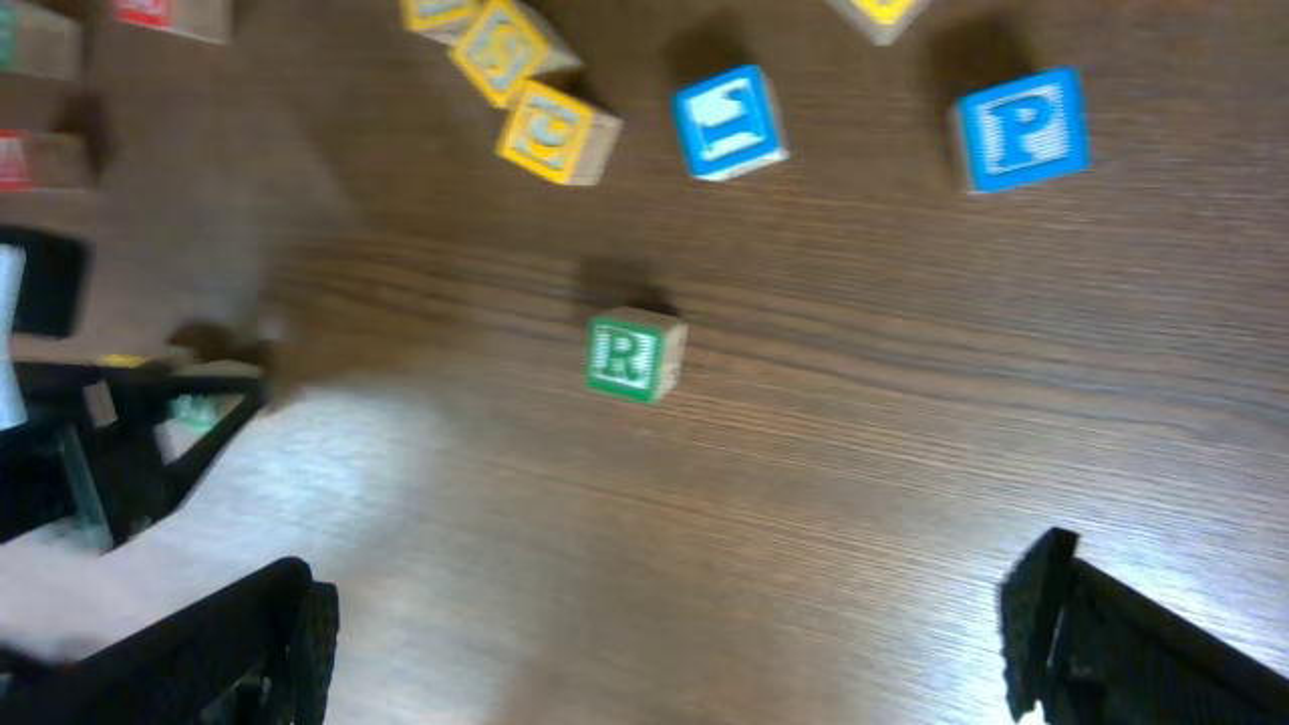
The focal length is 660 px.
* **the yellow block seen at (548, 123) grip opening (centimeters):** 3
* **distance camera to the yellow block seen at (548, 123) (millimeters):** 246
